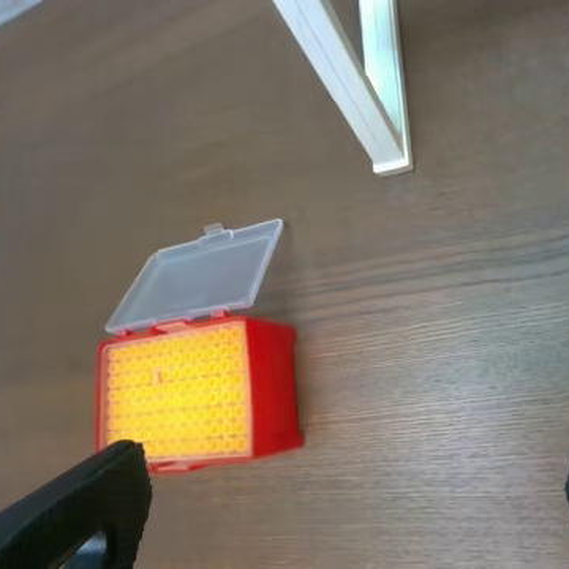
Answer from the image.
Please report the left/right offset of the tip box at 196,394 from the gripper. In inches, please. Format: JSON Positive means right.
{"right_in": -4.0}
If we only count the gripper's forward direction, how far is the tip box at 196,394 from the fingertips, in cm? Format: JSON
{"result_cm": 17.2}
